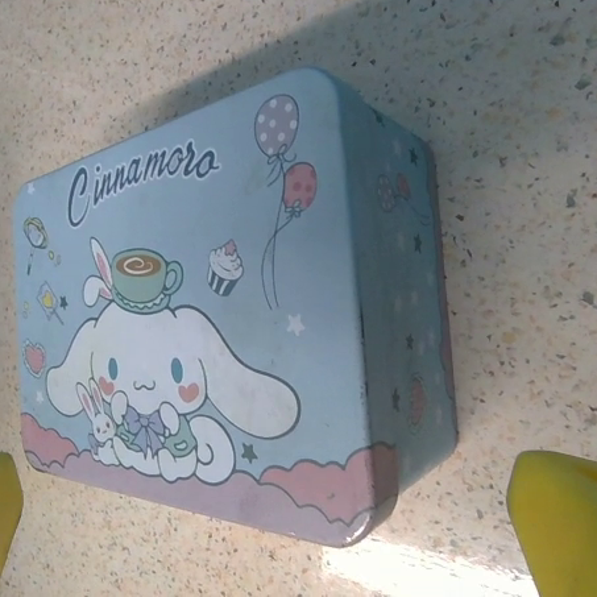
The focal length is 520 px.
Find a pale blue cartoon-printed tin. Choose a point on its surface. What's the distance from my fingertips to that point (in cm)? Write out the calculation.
Where the fingertips would meet: at (262, 477), depth ≈ 9.3 cm
Pale blue cartoon-printed tin: at (236, 359), depth ≈ 15.3 cm
Forward = object depth - fingertip depth = 15.3 - 9.3 = 6.0 cm
Right of the fingertips ≈ -0.7 cm
Down from the fingertips ≈ -1.3 cm
Distance = √(forward² + right² + down²) = √(6.0² + (-0.7)² + (-1.3)²) = 6.2 cm
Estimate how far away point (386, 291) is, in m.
0.144
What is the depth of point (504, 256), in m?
0.177
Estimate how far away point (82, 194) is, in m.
0.202
